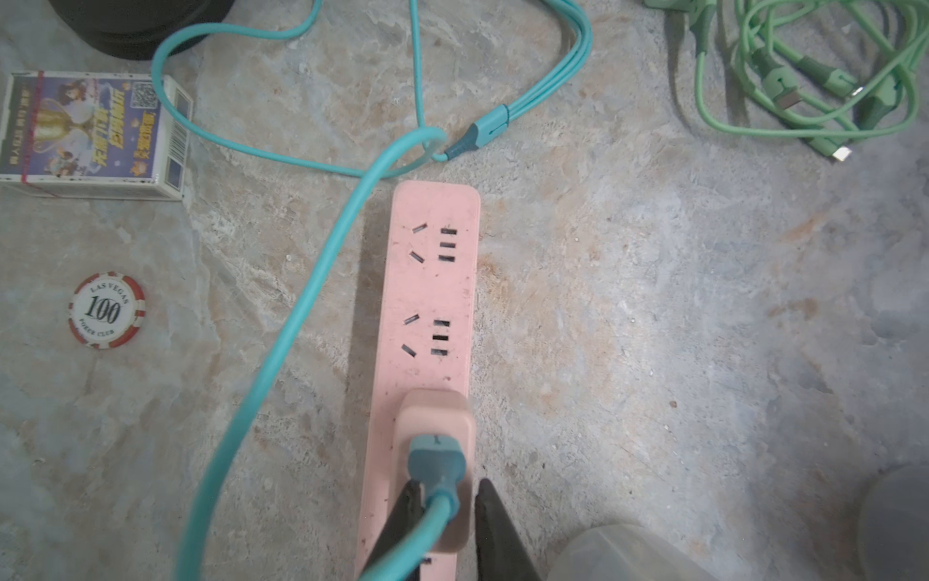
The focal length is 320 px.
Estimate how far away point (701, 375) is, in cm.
17.4
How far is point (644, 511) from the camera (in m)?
0.164
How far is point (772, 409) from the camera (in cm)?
17.2
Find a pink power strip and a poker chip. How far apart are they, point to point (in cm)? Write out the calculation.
Pink power strip: at (431, 281), depth ≈ 14.5 cm
Poker chip: at (106, 310), depth ≈ 16.8 cm
Gap across the image ≈ 17.0 cm
Depth gap = 16.8 − 14.5 = 2.3 cm
Total distance = √(gap across the image² + depth gap²) = √(17.0² + 2.3²) = 17.2 cm
